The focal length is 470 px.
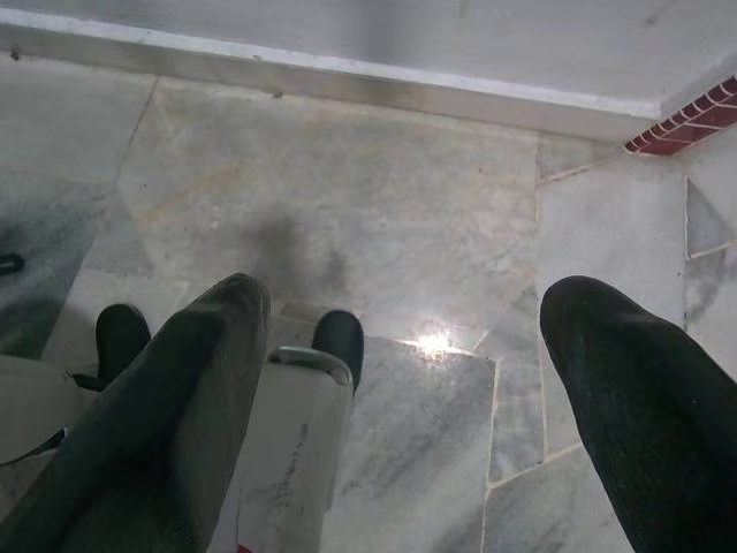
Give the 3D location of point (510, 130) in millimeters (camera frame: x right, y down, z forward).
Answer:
(202, -199, 668)

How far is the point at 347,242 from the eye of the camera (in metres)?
0.663

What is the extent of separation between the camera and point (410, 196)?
26.21 inches

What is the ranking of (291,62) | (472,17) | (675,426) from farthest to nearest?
(291,62)
(472,17)
(675,426)

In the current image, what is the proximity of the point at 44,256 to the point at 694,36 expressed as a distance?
83.1 cm

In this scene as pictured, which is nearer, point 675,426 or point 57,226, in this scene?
point 675,426

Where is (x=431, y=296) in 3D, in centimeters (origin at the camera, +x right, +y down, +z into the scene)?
(8.7, 3.6, 65.3)

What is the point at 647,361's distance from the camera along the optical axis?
2.68 inches

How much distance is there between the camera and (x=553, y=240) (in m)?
0.656

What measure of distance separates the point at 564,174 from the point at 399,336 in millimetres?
328

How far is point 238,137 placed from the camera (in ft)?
2.226

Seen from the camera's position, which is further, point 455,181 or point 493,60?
point 455,181

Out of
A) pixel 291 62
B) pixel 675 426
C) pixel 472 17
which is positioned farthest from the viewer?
pixel 291 62

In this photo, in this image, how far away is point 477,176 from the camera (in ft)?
2.183

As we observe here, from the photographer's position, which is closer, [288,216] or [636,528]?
[636,528]

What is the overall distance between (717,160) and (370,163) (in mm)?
492

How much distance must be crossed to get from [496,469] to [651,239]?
383mm

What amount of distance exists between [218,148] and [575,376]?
673mm

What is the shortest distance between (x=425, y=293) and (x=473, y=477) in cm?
25.4

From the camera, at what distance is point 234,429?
7.9 centimetres

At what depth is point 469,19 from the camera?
0.468m

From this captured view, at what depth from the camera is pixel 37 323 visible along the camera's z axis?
26.13 inches

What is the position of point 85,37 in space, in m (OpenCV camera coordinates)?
(-0.368, -0.304, 0.612)
